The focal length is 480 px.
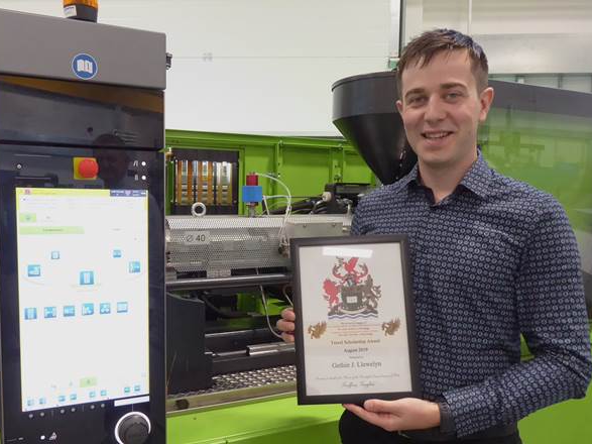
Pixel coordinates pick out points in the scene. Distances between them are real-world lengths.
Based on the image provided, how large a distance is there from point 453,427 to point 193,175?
6.70ft

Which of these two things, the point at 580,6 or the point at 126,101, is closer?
the point at 126,101

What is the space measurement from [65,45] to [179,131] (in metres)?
1.80

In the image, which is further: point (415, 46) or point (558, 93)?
point (558, 93)

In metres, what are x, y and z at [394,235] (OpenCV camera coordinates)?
(0.20, 0.03, 0.97)

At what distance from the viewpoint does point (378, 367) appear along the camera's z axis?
0.96 metres

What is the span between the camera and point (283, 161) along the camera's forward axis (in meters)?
2.94

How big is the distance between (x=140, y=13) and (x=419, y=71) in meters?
3.94

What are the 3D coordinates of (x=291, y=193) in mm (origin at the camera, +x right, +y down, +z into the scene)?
(-26, -184, 3049)

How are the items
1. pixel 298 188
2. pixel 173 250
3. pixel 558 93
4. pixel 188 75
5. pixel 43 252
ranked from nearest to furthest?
pixel 43 252
pixel 173 250
pixel 558 93
pixel 298 188
pixel 188 75

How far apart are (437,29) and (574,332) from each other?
26.6 inches

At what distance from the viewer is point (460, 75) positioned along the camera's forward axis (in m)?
0.96

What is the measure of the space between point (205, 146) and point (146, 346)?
191cm

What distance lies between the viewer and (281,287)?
172 cm

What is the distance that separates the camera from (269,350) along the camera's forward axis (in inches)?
61.3

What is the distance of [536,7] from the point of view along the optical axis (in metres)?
4.56

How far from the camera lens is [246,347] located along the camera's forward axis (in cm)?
160

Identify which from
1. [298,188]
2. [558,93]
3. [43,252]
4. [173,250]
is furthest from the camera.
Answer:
[298,188]

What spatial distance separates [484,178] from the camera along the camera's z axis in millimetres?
996

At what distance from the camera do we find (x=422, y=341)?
99 centimetres

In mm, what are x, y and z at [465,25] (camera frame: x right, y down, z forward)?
(1574, -1823, 4430)

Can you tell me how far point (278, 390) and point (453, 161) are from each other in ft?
2.65

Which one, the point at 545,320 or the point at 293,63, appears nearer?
the point at 545,320
